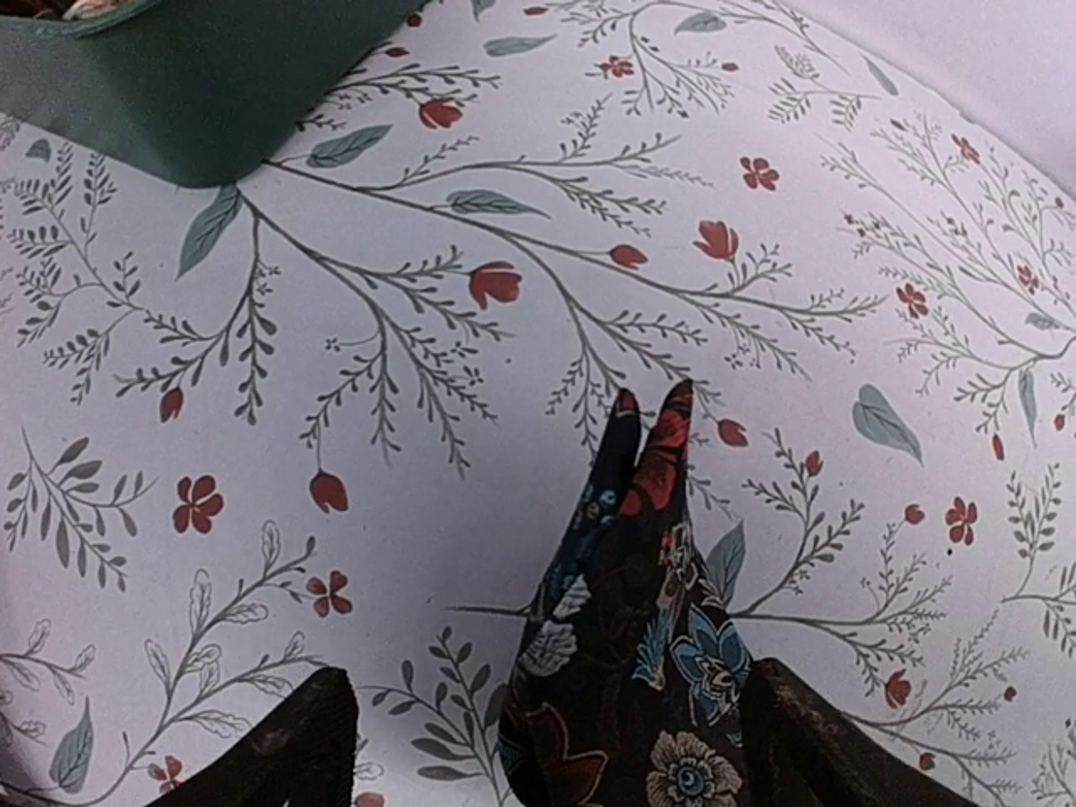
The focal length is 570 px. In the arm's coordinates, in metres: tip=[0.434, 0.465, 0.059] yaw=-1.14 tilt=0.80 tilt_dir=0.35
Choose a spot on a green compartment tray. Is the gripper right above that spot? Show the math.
Green compartment tray: at (189, 91)
Going straight down, the gripper lands at: (548, 693)
Error right in the image ~ -0.096 m
Error up in the image ~ 0.139 m
Image right, in the arm's axes = (cos(yaw), sin(yaw)) = (cos(-1.14), sin(-1.14)) = (0.418, -0.909)
Image up, in the arm's axes = (-sin(yaw), cos(yaw)) = (0.909, 0.418)
Move = error right * image right + error up * image up = -0.096 * (0.418, -0.909) + 0.139 * (0.909, 0.418) = (0.086, 0.145) m
Target = tip + move = (0.434, 0.465) + (0.086, 0.145) = (0.520, 0.610) m
Distance to move = sqrt(0.086**2 + 0.145**2) = 0.169 m
Lined up (within 0.02 m)? 0.169 >= 0.02, so no
